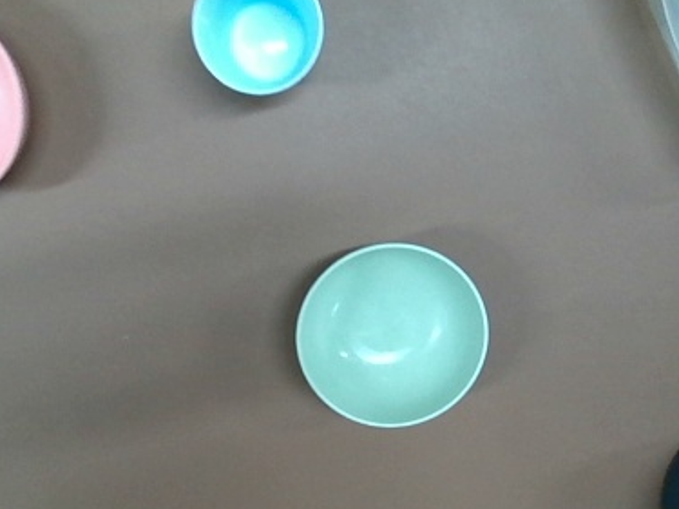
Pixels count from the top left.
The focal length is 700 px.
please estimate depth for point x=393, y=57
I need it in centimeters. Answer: The depth is 51.1 cm.
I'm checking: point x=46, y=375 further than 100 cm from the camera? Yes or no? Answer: no
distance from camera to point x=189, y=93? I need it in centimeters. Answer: Estimated at 51.2 cm.
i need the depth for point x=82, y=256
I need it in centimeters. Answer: 53.1 cm from the camera.
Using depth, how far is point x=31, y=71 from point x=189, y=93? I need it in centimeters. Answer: Estimated: 11.2 cm.
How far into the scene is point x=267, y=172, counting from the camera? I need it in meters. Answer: Somewhere near 0.524 m.
